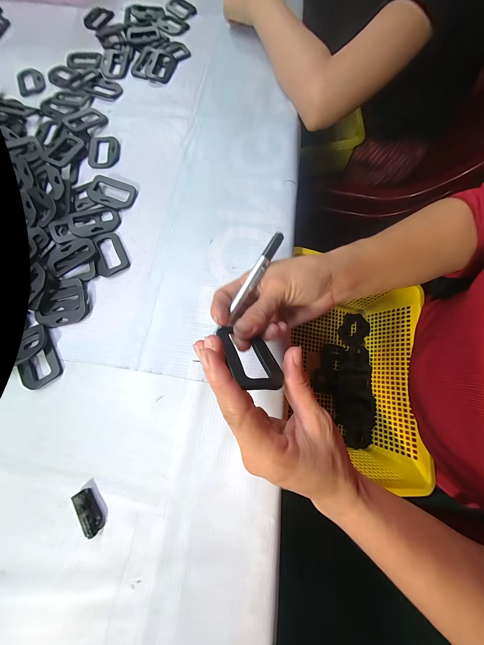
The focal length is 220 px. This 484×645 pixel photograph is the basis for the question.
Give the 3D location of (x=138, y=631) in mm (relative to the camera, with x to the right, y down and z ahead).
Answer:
(-84, 252, 178)

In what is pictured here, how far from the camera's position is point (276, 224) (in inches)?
11.47

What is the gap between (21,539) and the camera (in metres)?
0.201

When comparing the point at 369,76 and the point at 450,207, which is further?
the point at 369,76

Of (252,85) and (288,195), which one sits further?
(252,85)

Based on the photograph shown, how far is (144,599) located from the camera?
0.604 ft

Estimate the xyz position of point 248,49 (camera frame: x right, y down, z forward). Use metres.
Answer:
(0.012, -0.490, 0.392)

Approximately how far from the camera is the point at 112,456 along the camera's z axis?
0.220 m

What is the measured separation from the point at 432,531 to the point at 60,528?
32.7 cm

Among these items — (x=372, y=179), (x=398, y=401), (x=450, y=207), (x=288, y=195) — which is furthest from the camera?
(x=372, y=179)

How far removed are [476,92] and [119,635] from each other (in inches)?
39.86

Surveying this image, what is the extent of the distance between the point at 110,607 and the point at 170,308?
10.64 inches

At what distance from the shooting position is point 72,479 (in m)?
0.215

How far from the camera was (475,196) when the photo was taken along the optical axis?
23.0cm

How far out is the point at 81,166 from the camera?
325 millimetres

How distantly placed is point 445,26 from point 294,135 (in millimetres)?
406

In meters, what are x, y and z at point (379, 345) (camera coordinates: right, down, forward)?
(0.245, 0.041, 0.390)

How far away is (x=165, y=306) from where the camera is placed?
263 millimetres

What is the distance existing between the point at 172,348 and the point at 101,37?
0.596m

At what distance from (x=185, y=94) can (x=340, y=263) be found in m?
0.410

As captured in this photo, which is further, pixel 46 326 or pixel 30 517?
pixel 46 326

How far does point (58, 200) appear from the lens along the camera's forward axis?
29.9 cm

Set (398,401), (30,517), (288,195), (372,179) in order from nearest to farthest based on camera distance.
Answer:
1. (30,517)
2. (288,195)
3. (398,401)
4. (372,179)
